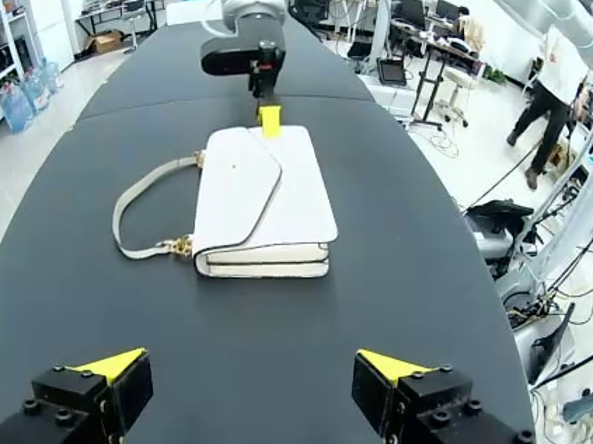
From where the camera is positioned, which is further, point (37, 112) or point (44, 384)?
point (37, 112)

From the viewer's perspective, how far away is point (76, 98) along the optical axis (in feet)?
7.464

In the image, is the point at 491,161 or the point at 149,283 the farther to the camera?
the point at 491,161

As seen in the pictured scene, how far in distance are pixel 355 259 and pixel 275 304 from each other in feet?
0.348

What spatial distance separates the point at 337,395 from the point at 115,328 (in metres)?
0.220

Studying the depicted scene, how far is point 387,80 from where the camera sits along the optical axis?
2033 mm

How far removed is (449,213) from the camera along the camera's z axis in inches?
15.94

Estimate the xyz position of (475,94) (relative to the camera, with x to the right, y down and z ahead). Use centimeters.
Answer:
(267.8, -190.0, 347.5)

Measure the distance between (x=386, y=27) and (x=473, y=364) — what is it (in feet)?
7.207

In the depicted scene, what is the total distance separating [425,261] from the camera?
33.9 cm

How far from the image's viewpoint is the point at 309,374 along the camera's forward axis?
23.8 cm

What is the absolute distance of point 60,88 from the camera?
2468 mm

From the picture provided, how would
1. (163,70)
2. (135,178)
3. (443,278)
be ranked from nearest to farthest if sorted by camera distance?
(443,278), (135,178), (163,70)

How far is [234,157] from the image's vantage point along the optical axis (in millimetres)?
330

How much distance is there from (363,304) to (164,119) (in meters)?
0.462

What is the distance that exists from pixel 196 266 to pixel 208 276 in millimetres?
22

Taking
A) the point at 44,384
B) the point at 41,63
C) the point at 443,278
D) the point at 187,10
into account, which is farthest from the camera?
the point at 41,63

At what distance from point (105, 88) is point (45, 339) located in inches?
26.40

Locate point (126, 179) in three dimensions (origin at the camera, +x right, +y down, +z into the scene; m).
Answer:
(-0.241, -0.066, 0.375)

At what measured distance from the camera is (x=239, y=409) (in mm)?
208

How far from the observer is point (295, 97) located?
0.585m

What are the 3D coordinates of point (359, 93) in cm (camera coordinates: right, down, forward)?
(15.7, -30.6, 64.9)

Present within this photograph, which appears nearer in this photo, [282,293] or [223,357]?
[223,357]
